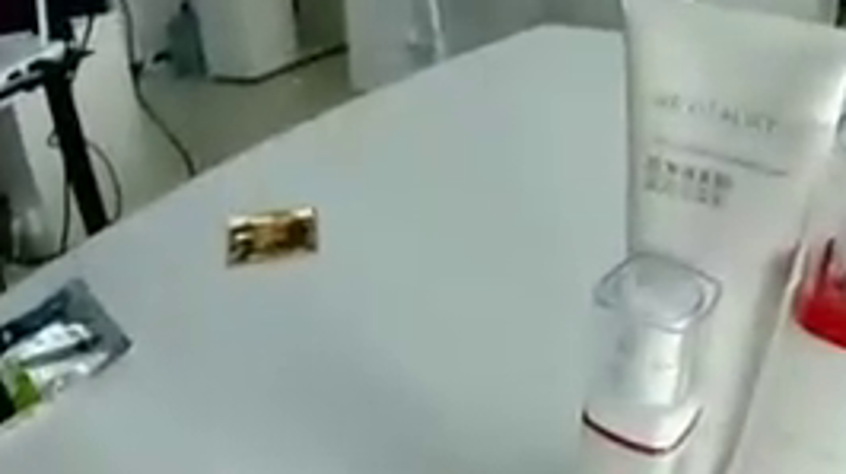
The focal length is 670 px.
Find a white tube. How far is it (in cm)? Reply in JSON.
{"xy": [736, 90], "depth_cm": 14.7}
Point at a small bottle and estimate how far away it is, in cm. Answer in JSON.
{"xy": [650, 303], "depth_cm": 16.2}
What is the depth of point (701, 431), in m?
0.196
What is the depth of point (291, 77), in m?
3.273
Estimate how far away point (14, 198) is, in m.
1.562
